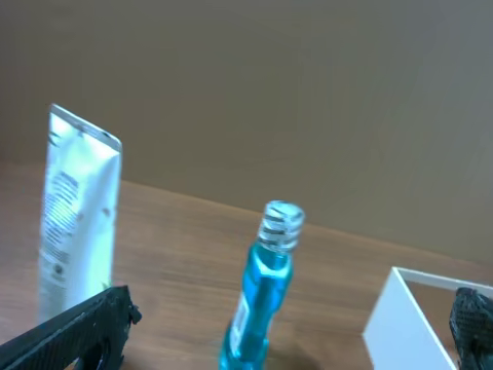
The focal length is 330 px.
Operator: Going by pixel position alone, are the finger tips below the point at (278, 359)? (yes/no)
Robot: No.
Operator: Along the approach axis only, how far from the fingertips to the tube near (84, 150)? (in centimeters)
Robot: Close to 13 cm.
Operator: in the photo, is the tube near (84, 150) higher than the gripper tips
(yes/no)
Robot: Yes.
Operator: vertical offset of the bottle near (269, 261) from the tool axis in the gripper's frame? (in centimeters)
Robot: It's 10 cm down in the gripper's frame.
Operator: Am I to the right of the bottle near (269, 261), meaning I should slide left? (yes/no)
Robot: yes
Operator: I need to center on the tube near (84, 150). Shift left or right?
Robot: Looks like left.
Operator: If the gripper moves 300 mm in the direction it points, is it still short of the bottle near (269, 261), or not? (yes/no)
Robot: no
